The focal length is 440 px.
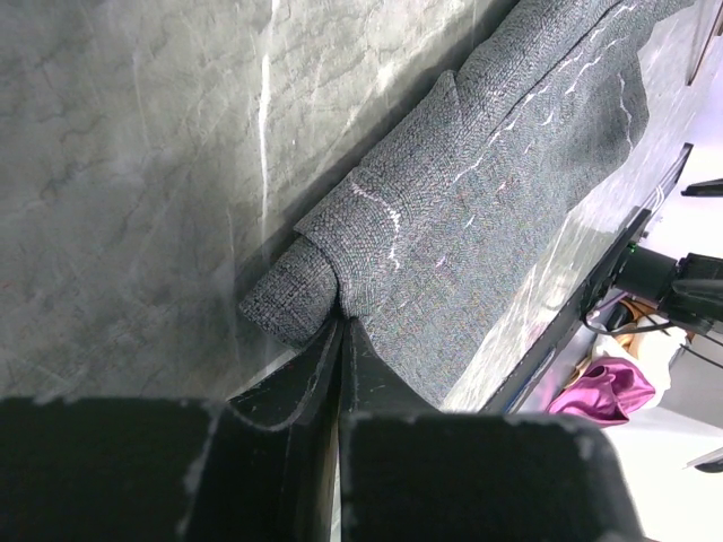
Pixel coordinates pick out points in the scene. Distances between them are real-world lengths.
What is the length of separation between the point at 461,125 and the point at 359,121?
3.6 cm

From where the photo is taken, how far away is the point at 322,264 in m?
0.122

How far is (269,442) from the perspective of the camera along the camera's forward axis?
0.043 meters

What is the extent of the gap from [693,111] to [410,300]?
2.053 ft

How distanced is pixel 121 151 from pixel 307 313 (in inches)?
2.43

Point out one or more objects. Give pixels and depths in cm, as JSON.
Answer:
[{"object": "napkin", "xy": [475, 203], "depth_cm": 18.4}]

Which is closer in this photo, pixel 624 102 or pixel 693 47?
pixel 624 102

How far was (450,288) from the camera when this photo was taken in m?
0.205

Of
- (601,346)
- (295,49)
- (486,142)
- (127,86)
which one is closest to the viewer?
(127,86)

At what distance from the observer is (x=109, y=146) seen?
0.266 feet

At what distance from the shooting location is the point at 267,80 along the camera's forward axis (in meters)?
0.099

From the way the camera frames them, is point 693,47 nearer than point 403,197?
No

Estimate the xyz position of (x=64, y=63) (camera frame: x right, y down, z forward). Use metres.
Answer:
(-0.048, -0.034, 0.071)

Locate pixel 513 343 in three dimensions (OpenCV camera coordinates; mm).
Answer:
(133, 61, 384)

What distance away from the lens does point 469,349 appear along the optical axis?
244 millimetres

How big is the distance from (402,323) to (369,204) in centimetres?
7.5

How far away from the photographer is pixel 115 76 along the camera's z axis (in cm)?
7.7

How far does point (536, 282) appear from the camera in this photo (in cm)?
34.9
